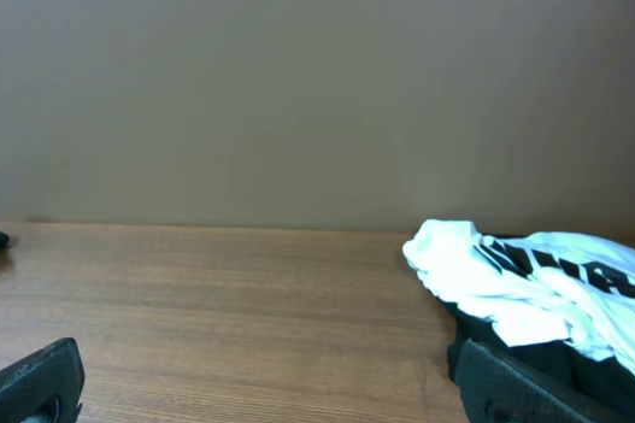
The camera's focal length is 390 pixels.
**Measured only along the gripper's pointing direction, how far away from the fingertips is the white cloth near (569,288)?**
Approx. 25.3 cm

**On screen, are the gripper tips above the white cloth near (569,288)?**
No

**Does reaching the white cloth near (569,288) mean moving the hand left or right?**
Right

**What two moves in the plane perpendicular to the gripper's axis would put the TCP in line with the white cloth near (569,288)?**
29.0 cm right / 15.7 cm down

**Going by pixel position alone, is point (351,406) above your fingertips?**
No

